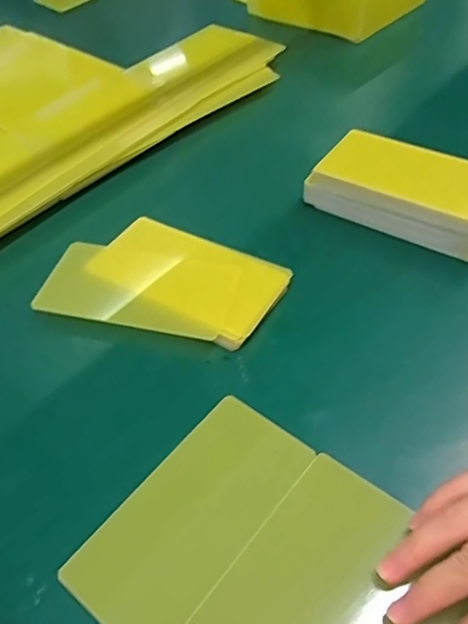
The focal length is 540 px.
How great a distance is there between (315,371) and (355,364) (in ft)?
0.093

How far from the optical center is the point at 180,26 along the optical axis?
975mm

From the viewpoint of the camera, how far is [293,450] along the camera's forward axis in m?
0.307

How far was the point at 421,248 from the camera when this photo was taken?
411 mm

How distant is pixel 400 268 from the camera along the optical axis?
40.3 centimetres

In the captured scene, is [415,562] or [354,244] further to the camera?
[354,244]

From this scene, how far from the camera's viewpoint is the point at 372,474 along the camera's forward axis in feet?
0.964

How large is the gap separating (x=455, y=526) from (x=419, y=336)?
154 millimetres

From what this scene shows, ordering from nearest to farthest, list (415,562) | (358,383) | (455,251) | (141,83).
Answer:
1. (415,562)
2. (358,383)
3. (455,251)
4. (141,83)

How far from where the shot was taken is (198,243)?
410 millimetres

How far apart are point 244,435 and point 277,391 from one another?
38mm

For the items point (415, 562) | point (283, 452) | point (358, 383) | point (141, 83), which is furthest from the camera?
point (141, 83)

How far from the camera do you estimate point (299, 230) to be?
0.434 m

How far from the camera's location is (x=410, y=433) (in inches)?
12.51

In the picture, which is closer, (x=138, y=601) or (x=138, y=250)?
(x=138, y=601)

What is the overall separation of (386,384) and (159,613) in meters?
0.190

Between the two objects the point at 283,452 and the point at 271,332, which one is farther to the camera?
the point at 271,332

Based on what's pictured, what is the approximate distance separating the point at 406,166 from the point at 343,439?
0.775 ft

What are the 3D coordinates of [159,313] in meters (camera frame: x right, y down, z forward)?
(-0.051, 0.001, 0.370)

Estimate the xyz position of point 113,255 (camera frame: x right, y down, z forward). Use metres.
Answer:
(-0.089, -0.041, 0.407)

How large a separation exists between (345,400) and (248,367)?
0.066 metres

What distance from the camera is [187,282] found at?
0.385 m

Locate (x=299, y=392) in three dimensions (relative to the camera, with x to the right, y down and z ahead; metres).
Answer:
(0.042, 0.052, 0.340)
